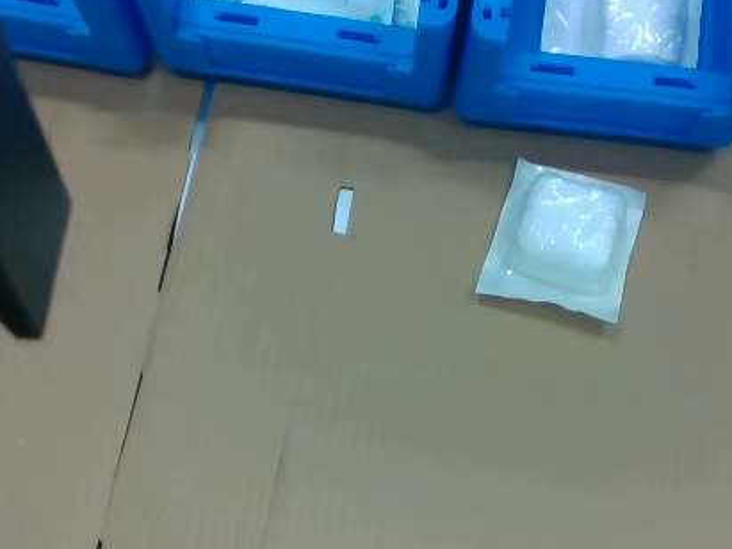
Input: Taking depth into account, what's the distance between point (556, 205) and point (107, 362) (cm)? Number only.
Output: 23
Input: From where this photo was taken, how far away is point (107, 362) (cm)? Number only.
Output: 54
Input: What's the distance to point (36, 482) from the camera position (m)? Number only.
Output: 0.51
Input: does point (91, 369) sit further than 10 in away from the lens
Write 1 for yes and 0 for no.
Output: 1
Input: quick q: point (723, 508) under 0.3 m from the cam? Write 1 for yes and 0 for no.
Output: 0
